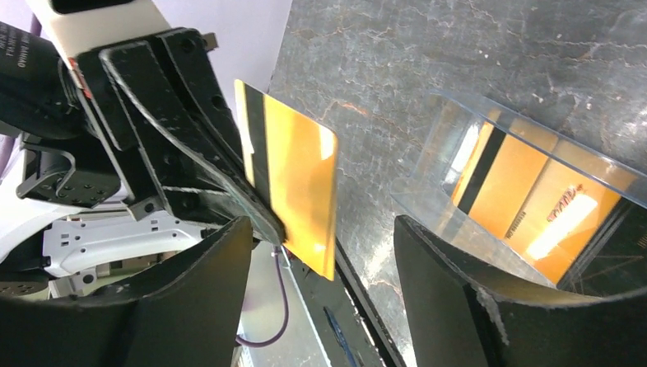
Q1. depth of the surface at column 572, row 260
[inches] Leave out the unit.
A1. 9.1

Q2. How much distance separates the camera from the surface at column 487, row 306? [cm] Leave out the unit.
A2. 6.2

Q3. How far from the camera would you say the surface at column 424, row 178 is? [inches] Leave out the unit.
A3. 13.8

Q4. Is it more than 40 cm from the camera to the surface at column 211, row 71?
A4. Nope

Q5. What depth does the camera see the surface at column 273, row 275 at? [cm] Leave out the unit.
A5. 68.5

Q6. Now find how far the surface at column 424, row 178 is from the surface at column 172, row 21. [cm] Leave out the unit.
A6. 51.2

